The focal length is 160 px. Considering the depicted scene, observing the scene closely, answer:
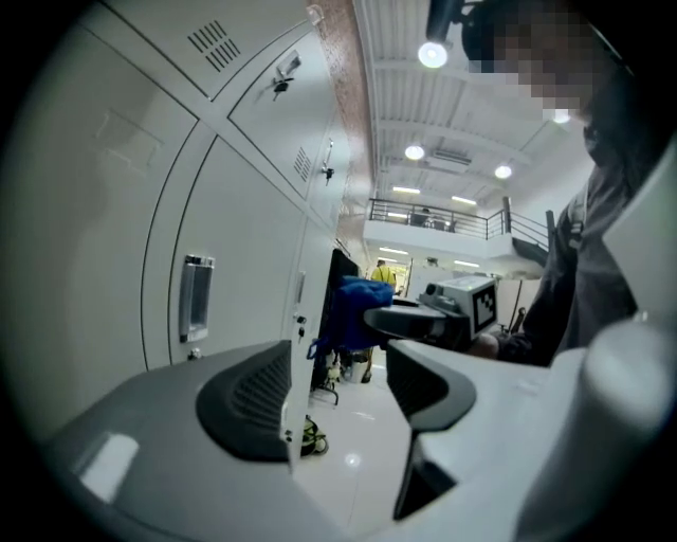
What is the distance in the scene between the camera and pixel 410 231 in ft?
13.349

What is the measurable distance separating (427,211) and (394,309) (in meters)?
5.079

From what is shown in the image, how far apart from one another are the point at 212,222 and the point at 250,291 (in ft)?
0.430

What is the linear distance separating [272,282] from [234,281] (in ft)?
0.319

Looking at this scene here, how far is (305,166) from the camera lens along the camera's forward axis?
34.9 centimetres

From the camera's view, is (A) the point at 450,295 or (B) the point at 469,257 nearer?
(A) the point at 450,295

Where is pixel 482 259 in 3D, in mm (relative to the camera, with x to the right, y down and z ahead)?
(4102, -265, 3697)

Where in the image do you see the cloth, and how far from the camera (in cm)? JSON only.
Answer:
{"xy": [348, 310], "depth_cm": 16.5}

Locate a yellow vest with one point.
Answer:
(381,274)

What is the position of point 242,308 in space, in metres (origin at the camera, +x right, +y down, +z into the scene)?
(-0.163, 0.066, 0.239)

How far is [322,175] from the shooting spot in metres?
0.450

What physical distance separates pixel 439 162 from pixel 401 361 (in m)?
5.638

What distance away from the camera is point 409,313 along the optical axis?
0.540ft

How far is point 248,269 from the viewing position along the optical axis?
0.243m

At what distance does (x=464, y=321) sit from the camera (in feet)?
0.512

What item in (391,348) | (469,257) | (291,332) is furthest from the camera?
(469,257)

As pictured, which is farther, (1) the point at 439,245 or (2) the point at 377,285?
(1) the point at 439,245

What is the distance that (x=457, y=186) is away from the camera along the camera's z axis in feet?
13.132

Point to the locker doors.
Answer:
(107, 213)

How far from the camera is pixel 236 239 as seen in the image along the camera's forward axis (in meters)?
0.210
